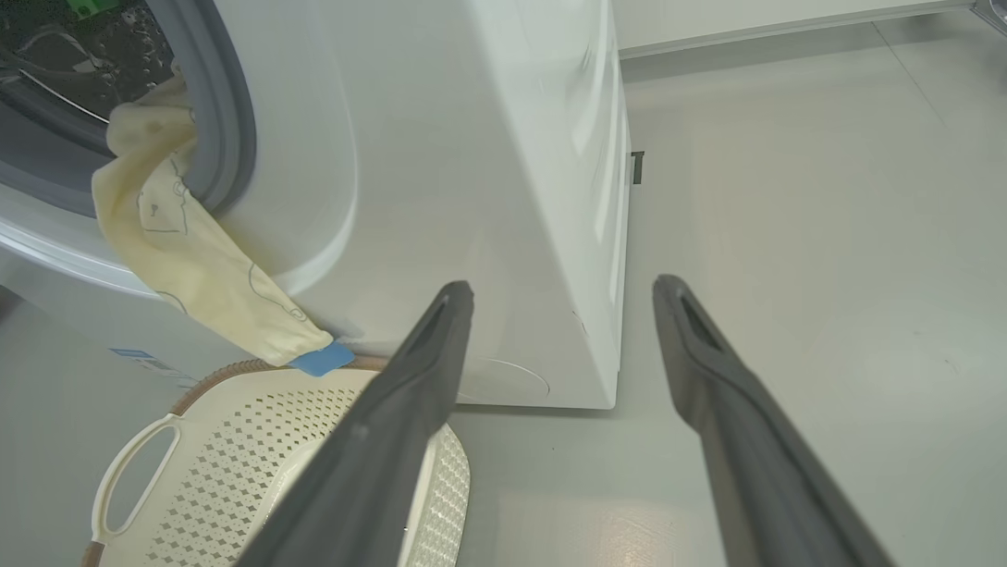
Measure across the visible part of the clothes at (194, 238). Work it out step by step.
Real span ~ 23.3 cm
Edges: (116, 108), (269, 363)
Span in the image = sqrt((269 - 116)**2 + (363 - 108)**2) = 297 px
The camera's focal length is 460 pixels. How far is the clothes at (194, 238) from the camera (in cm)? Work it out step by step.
Depth = focal length * real span / span in the image = 460 * 23.3 / 297 = 36.1 cm
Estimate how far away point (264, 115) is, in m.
0.248
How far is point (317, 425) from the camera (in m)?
0.511
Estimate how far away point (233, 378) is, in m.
0.447
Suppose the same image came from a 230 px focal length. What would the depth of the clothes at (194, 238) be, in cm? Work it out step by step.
Depth = focal length * real span / span in the image = 230 * 23.3 / 297 = 18.0 cm
